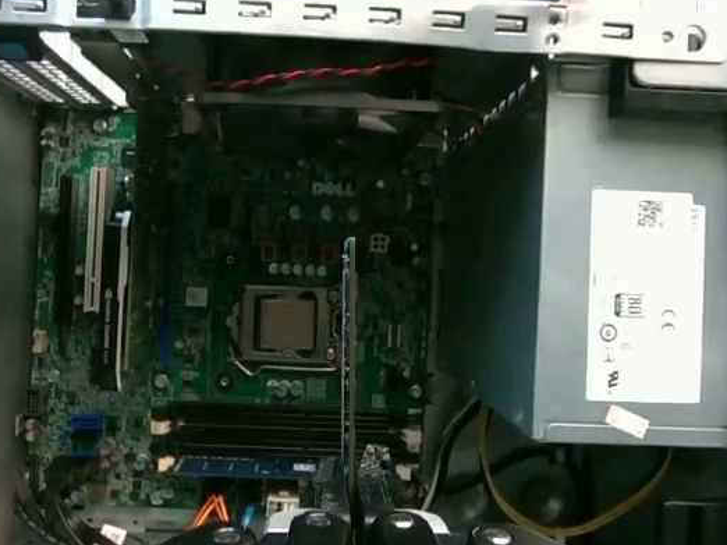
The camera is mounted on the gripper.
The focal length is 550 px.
Is the CPU socket more than 8 cm wide, edge to edge? Reply YES or NO.
NO
